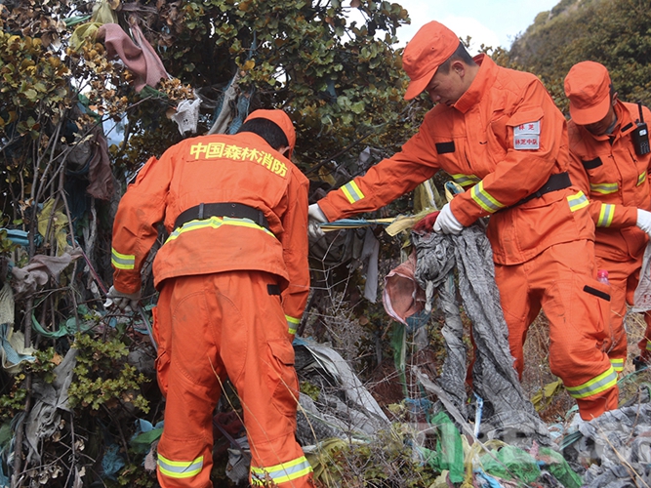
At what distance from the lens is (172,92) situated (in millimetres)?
3799

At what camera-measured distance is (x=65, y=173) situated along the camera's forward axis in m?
3.76

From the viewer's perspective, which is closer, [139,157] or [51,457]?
[51,457]

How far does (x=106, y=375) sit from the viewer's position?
3.47 metres

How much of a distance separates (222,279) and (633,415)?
200cm

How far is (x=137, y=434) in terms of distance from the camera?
11.6 ft

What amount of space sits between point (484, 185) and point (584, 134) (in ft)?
3.72

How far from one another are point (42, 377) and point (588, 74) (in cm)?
346

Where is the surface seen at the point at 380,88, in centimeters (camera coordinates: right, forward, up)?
(36, 429, 102)

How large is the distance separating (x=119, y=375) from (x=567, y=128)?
2.96 m

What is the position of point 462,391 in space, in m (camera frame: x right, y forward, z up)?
(0.72, 3.45, -0.78)

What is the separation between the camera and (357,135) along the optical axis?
4342 millimetres

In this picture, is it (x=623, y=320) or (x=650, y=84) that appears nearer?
(x=623, y=320)

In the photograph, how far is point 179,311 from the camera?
2886 millimetres

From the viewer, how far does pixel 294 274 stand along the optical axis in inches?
132

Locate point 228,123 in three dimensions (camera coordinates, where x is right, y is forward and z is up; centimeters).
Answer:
(-61, 417, 77)

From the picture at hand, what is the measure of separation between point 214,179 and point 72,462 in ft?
5.32

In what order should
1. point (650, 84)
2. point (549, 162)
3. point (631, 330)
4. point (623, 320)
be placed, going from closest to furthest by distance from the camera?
point (549, 162) < point (623, 320) < point (631, 330) < point (650, 84)

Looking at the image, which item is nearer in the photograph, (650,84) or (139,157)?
(139,157)

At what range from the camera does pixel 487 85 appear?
351cm

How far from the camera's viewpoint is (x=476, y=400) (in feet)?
11.3

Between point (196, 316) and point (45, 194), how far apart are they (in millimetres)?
1476

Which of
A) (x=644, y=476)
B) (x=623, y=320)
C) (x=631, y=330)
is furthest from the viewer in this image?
(x=631, y=330)
